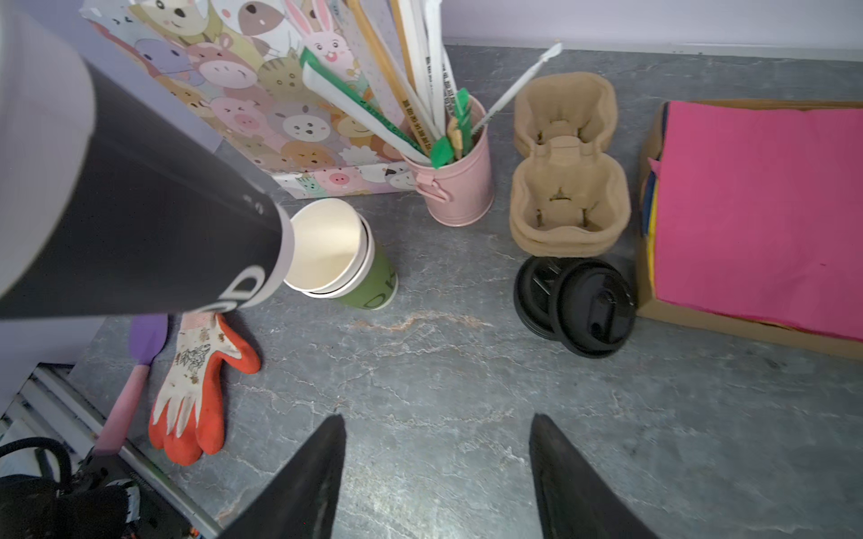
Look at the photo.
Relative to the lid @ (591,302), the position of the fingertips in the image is lower.
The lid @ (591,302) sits 23.8cm from the gripper's fingertips.
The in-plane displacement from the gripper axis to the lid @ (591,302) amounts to 14.5cm right and 6.9cm down.
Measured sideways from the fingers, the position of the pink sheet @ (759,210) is 28.7cm right.
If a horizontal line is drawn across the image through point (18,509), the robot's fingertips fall above it.
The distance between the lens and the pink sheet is 26.8cm.
